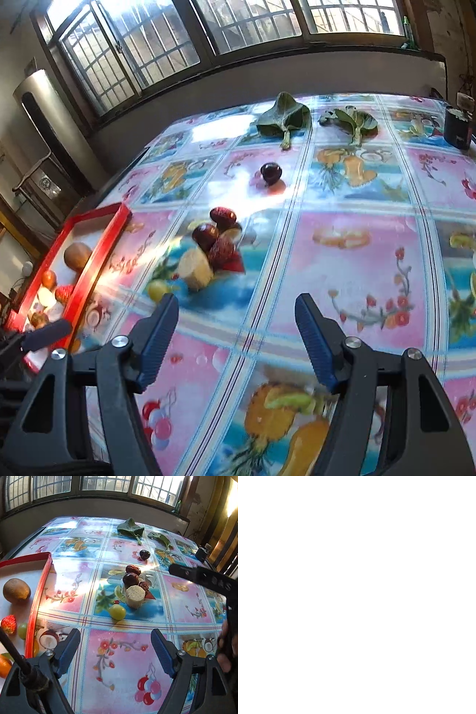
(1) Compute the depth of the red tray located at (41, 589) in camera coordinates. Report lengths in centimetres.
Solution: 15.6 cm
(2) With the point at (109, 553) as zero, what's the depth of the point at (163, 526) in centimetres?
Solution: 77.6 cm
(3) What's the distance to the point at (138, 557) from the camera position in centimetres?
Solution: 28.2 cm
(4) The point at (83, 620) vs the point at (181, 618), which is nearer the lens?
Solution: the point at (83, 620)
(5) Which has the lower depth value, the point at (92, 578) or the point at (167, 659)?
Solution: the point at (167, 659)
